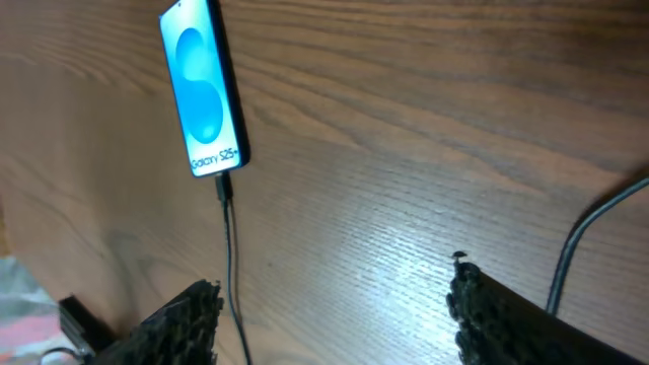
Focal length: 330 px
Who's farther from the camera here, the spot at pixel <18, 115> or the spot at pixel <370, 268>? The spot at pixel <18, 115>.
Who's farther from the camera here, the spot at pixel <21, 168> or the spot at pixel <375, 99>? The spot at pixel <21, 168>.
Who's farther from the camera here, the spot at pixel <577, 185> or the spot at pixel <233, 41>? The spot at pixel <233, 41>.
